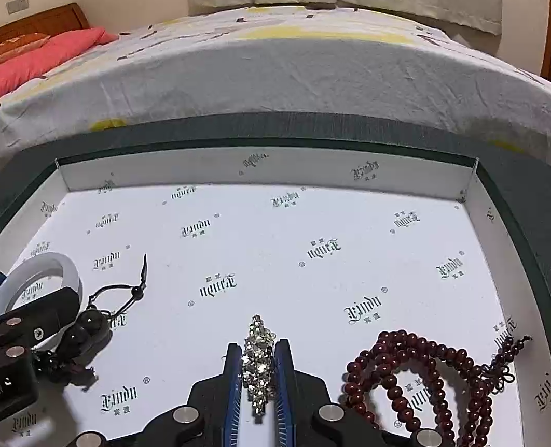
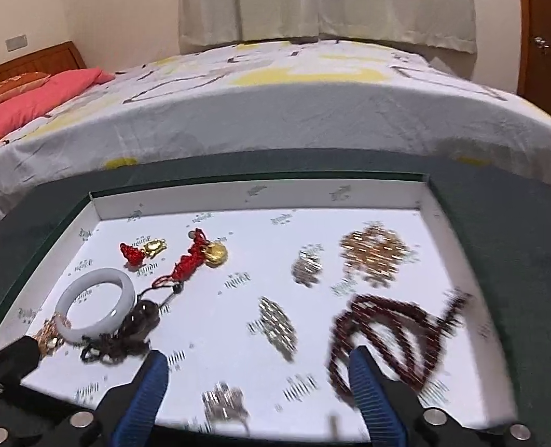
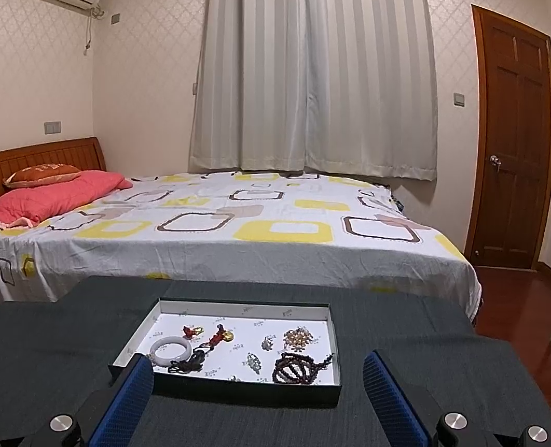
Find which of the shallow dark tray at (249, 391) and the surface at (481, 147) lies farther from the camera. the surface at (481, 147)
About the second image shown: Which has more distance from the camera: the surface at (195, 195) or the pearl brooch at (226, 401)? the surface at (195, 195)
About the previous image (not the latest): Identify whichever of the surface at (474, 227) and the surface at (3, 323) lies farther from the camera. the surface at (474, 227)
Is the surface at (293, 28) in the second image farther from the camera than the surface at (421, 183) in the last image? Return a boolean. false
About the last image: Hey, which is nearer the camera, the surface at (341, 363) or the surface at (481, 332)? the surface at (341, 363)
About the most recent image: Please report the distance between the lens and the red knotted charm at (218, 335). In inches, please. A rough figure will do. 20 inches
